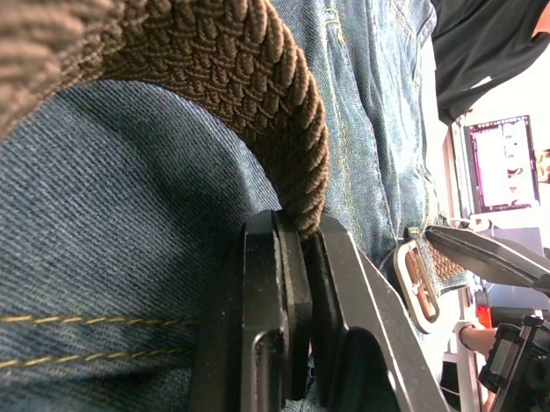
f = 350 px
i need the depth for the braided belt at <258, 75>
(in centimeters) Number only. -> 6.7
i need the depth for the point at <36, 88>
(in centimeters) Number only. -> 6.0
i need the depth for the point at <245, 293>
(in centimeters) Number only. -> 6.1
i need the depth for the point at <54, 316>
(in centimeters) Number only. -> 6.3
i need the depth for the point at <456, 248>
(in centimeters) Number only. -> 21.2
i need the depth for the point at <150, 249>
(in centimeters) Number only. -> 8.1
